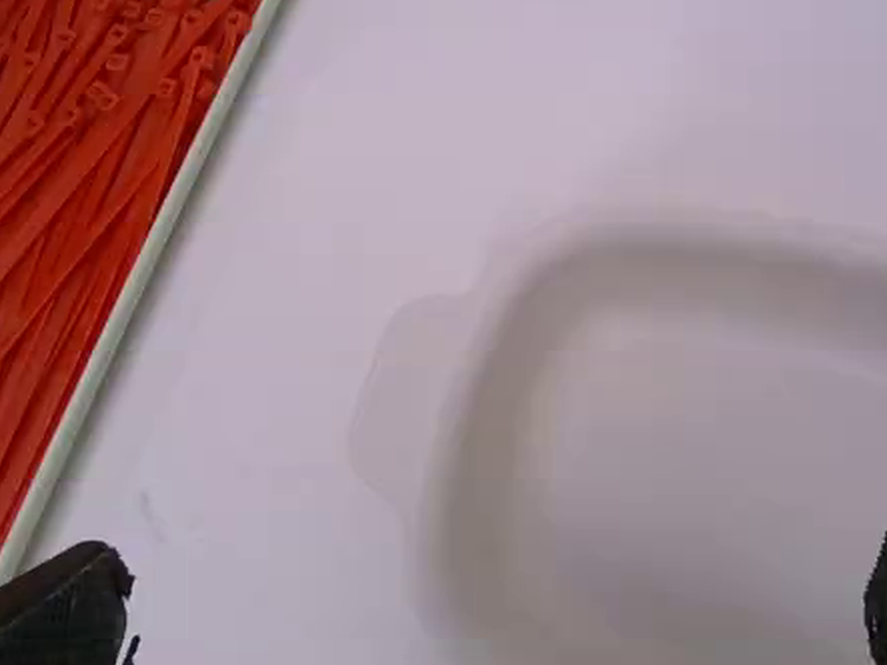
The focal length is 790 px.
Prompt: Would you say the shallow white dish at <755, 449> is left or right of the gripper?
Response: right

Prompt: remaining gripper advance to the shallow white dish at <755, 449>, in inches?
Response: 4.9

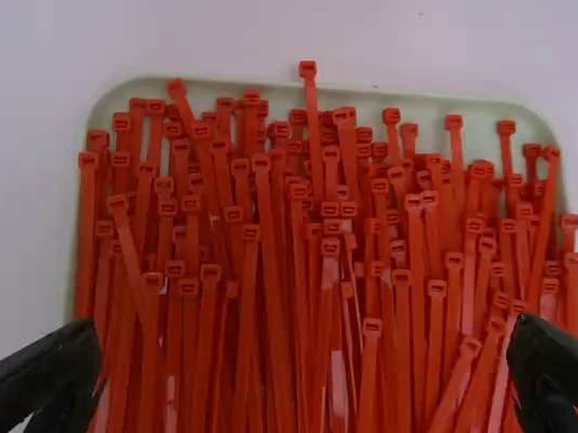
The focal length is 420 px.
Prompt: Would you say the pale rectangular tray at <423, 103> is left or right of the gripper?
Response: right

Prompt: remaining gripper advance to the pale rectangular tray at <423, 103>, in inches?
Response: 6.7

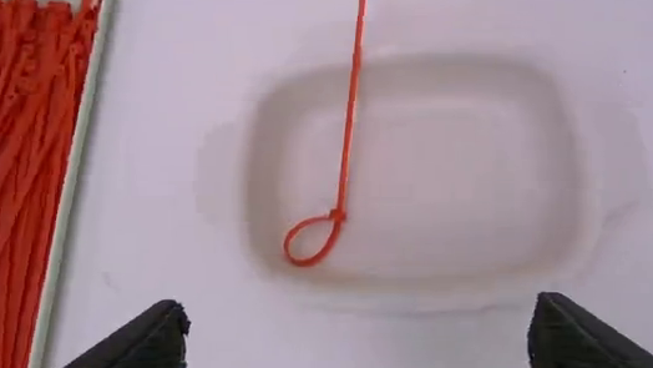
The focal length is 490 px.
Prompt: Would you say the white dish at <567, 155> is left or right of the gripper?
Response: right

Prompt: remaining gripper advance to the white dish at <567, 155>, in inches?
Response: 6.5

